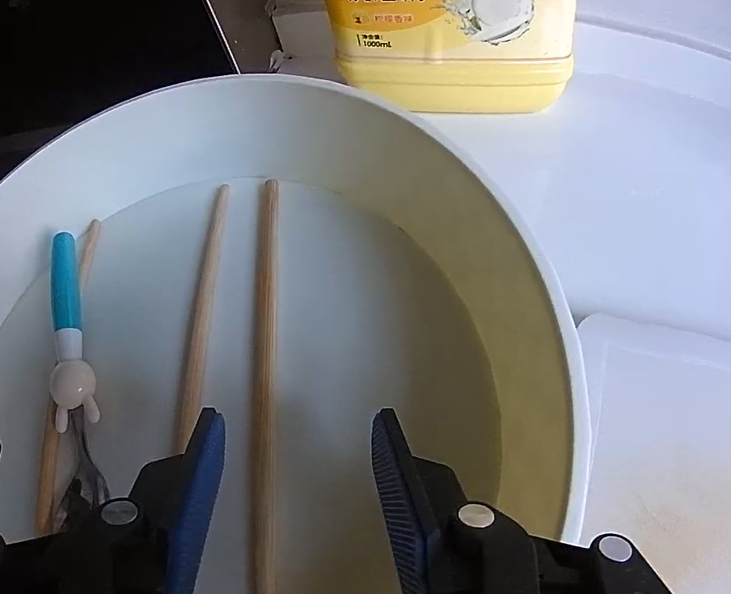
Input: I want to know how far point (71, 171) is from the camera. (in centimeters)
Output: 20.2 centimeters
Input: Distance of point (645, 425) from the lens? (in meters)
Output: 0.157 meters
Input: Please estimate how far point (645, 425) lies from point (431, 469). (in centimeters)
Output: 11.6 centimeters
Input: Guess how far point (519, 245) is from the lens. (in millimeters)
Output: 126 millimeters
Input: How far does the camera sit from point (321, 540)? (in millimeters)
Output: 143 millimeters
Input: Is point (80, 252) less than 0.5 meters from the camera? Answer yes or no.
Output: Yes
